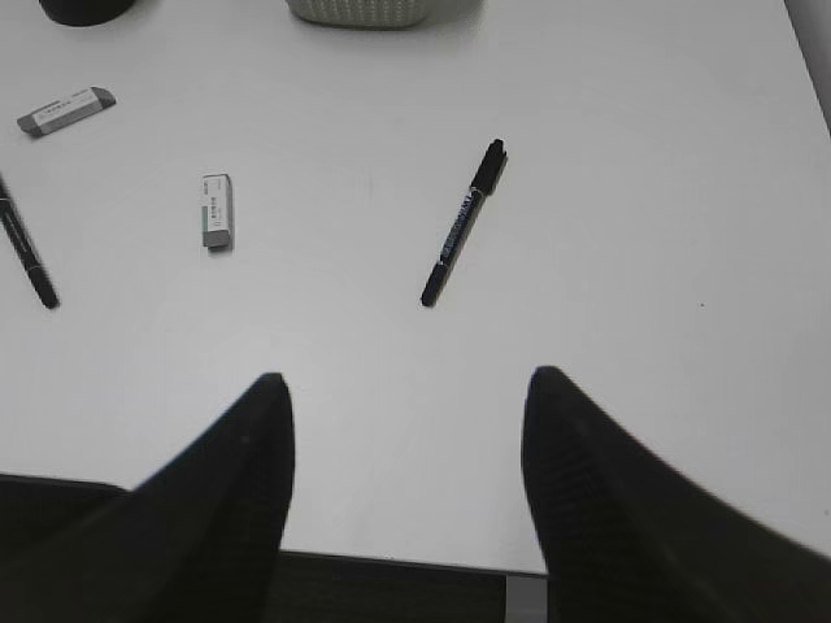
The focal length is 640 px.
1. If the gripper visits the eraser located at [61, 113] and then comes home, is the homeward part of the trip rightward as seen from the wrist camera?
yes
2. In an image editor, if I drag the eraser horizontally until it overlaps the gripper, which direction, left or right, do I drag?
right
